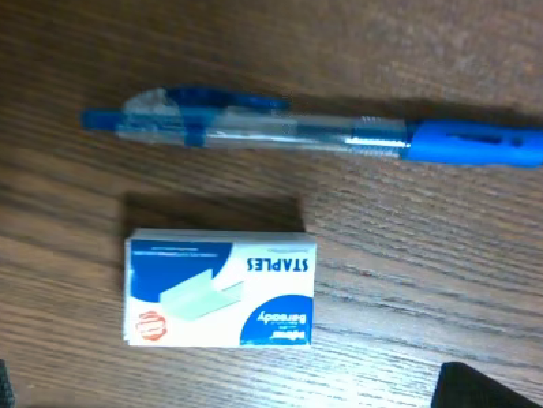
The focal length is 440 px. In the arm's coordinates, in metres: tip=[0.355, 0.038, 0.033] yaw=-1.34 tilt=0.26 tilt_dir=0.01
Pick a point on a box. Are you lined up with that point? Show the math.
Box: pixel (217, 283)
Where the gripper would land: (217, 325)
Gap right in the picture ≈ 0.001 m
Gap up in the picture ≈ 0.012 m
Picture right, in the arm's axes = (cos(yaw), sin(yaw)) = (cos(-1.34), sin(-1.34)) = (0.229, -0.973)
Picture up, in the arm's axes = (-sin(yaw), cos(yaw)) = (0.973, 0.229)
Move = gap right × picture right + gap up × picture up = 0.001 × (0.229, -0.973) + 0.012 × (0.973, 0.229) = (0.012, 0.002) m
Goal = tip + move = (0.355, 0.038) + (0.012, 0.002) = (0.367, 0.040) m
Length of the move = √(0.012² + 0.002²) = 0.012 m
Lined up (within 0.02 m)? 0.012 < 0.02, so yes
